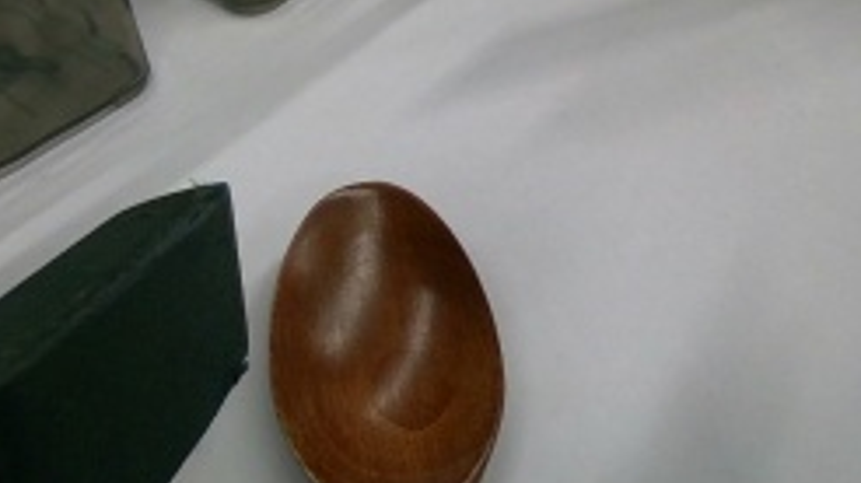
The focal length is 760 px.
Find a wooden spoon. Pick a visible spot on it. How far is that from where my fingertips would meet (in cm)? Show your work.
Where the fingertips would meet: at (607, 212), depth ~ 11.4 cm
Wooden spoon: at (386, 362), depth ~ 14.2 cm
Ahead = object depth - fingertip depth = 14.2 - 11.4 = 2.8 cm
Right of the fingertips ~ -3.9 cm
Down from the fingertips ~ 3.0 cm
Straight-line distance = sqrt(ahead**2 + right**2 + down**2) = sqrt(2.8**2 + (-3.9)**2 + 3.0**2) = 5.7 cm
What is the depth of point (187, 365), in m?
0.076
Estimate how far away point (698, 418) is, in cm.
15.3
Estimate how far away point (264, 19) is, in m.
0.222
